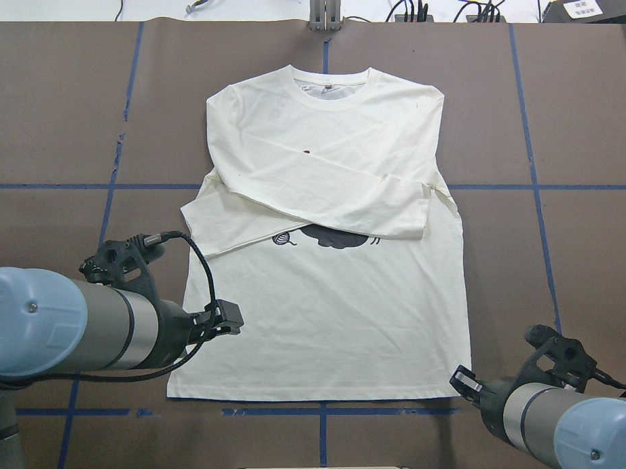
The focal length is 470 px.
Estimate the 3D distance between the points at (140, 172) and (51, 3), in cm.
65.9
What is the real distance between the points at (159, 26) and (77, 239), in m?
0.498
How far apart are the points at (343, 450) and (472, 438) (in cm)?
20.2
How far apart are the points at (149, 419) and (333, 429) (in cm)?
29.2
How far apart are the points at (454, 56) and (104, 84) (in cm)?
73.8
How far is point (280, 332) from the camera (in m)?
0.797
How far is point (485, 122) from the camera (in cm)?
95.6
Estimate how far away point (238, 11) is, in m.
1.194
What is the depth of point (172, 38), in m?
1.021
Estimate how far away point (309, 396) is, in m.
0.762
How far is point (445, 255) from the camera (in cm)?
82.5
